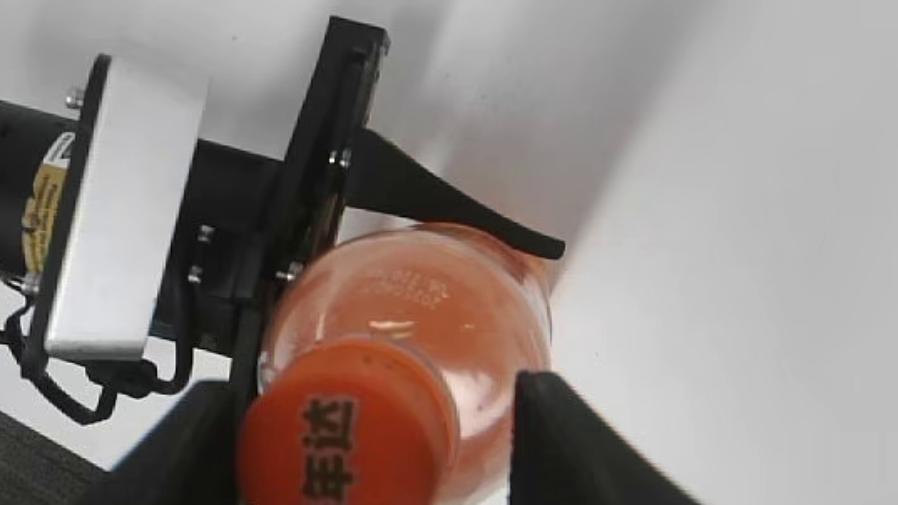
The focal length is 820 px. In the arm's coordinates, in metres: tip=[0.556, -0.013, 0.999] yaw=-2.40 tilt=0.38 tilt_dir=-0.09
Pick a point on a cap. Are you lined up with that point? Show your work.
Cap: pixel (348, 467)
Going straight down, the gripper lands at: (375, 438)
Gap right in the image ≈ 0.000 m
Gap up in the image ≈ 0.000 m
Image right, in the arm's axes = (cos(yaw), sin(yaw)) = (cos(-2.40), sin(-2.40)) = (-0.737, -0.675)
Image up, in the arm's axes = (-sin(yaw), cos(yaw)) = (0.675, -0.737)
Move = gap right × image right + gap up × image up = 0.000 × (-0.737, -0.675) + 0.000 × (0.675, -0.737) = (0.000, 0.000) m
New position = tip + move = (0.556, -0.013) + (0.000, 0.000) = (0.556, -0.013) m
Distance to move = √(0.000² + 0.000²) = 0.000 m
Lined up (within 0.02 m)? 0.000 < 0.02, so yes
